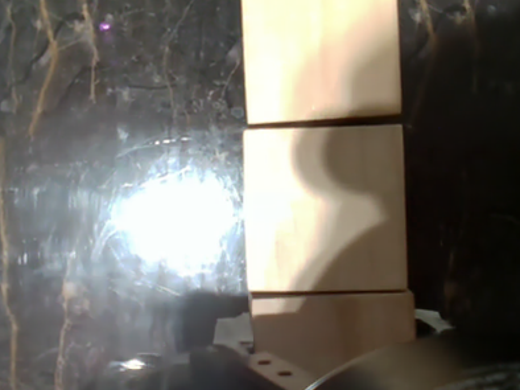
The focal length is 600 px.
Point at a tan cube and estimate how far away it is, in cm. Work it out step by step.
Pixel: (318, 329)
Edges: (255, 339), (415, 330)
Apparent span = √((415 − 255)² + (339 − 330)²) = 160 px
True span ≈ 4.9 cm
Depth = focal length × true span ÷ apparent span = 600 × 4.9 ÷ 160 = 18.4 cm
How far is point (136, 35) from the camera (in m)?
0.234
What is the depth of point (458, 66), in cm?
23.0
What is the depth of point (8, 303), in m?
0.235
